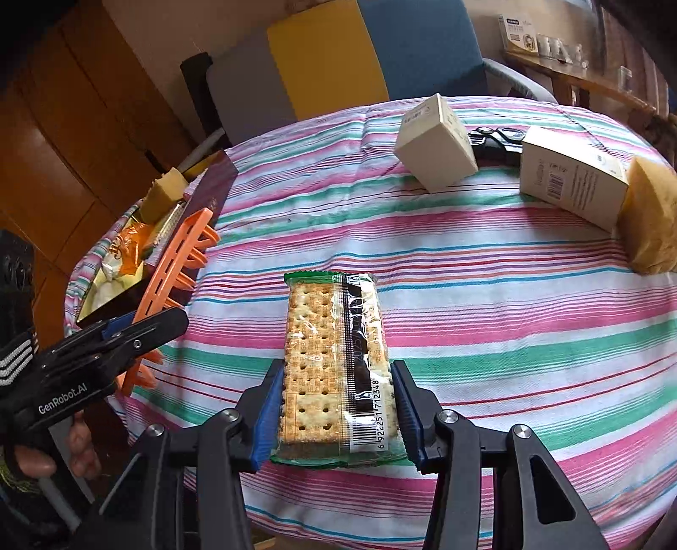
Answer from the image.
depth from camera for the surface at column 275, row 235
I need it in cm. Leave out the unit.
23.5
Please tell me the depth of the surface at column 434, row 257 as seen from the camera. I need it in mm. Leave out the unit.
163
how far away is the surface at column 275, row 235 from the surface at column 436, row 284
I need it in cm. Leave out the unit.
15.4
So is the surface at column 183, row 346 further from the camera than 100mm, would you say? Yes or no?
yes
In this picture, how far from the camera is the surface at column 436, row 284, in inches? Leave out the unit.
5.9
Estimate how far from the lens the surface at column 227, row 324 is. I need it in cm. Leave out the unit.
19.1
